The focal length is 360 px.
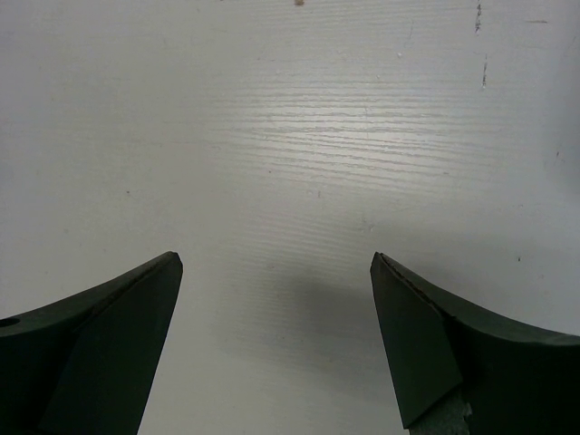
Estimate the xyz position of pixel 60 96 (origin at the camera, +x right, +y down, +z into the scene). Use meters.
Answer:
(-0.187, -0.103, 0.285)

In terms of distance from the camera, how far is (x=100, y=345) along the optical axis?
0.09 meters

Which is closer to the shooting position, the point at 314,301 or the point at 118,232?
the point at 314,301

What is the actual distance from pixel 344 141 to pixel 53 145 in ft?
0.78

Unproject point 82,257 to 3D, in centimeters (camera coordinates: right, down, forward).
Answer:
(-17.4, 2.9, 29.4)

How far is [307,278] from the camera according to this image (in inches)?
9.81

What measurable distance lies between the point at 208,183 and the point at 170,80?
82mm

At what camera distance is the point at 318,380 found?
25.4cm

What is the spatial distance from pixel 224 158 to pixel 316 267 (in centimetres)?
10.2

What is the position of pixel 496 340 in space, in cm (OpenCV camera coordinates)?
(3.7, 2.1, 6.3)

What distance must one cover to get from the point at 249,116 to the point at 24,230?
22.7 cm

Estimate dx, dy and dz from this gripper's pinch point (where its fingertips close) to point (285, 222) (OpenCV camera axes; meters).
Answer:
(0.003, -0.017, 0.100)

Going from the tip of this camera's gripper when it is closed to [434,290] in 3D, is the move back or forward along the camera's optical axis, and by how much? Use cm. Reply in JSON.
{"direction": "back", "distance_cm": 4.7}

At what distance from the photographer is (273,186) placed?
249 millimetres

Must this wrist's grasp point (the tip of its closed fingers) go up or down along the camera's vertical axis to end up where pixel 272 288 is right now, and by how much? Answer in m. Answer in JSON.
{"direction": "down", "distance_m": 0.031}

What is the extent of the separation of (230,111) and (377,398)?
0.23 m

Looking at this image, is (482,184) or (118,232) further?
(118,232)

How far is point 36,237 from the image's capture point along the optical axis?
30.4 centimetres

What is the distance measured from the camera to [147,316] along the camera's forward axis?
0.12 m

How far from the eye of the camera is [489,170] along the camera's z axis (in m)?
0.22

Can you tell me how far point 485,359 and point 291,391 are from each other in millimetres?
222

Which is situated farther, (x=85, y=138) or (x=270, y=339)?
(x=85, y=138)

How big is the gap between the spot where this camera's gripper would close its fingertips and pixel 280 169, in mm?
111

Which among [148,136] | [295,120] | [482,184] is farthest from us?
[148,136]

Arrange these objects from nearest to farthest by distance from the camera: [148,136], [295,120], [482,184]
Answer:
1. [482,184]
2. [295,120]
3. [148,136]

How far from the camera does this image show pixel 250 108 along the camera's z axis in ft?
0.81

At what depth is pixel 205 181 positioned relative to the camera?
26.1 centimetres
